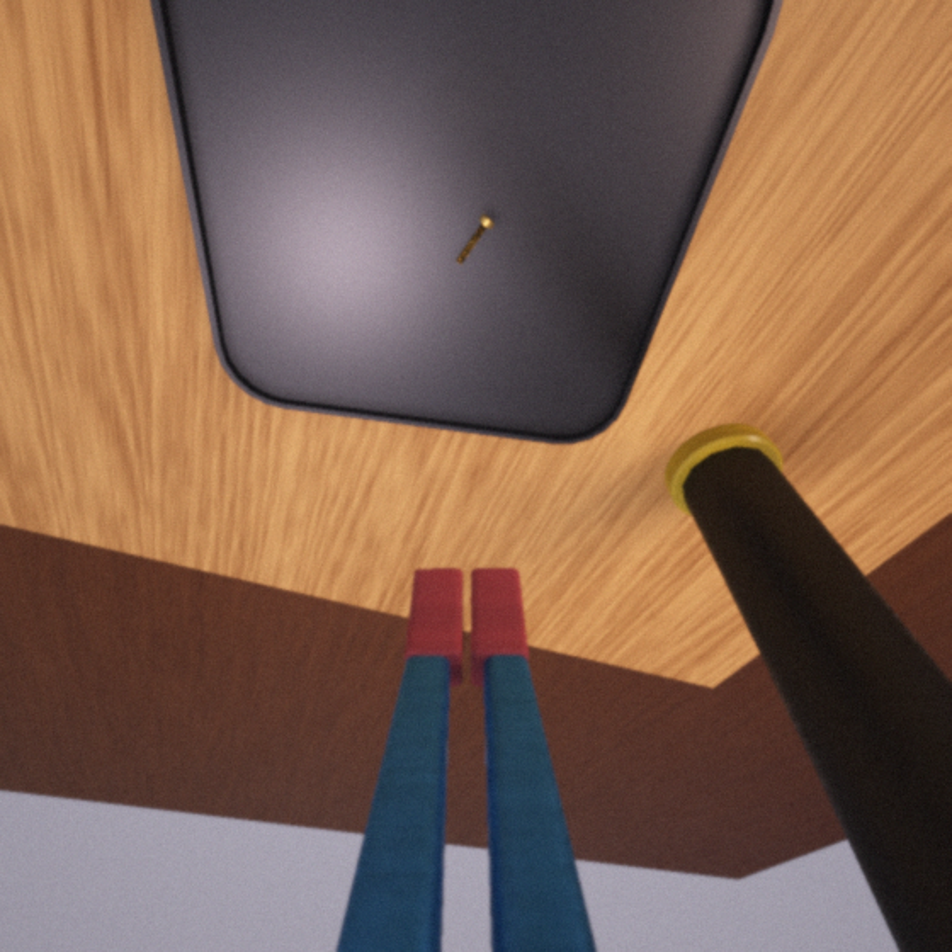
### sideways offset the tray near (x=403, y=172) vs gripper
In centimeters, please.
3.6 centimetres left

### Forward distance along the approach axis, fingertips to the tray near (x=403, y=172) (centimeters)?
about 26.9 centimetres

### how far ahead of the gripper tips is the bolt near (x=475, y=237) along its axis
In centimeters, please.
about 26.3 centimetres

### Give the straight-line distance between point (x=28, y=361) and the tool tip. In centimeters, please.
about 43.4 centimetres

### How far away does point (x=65, y=352) sit from the point where this was shot (centimeters)?
about 35.3 centimetres

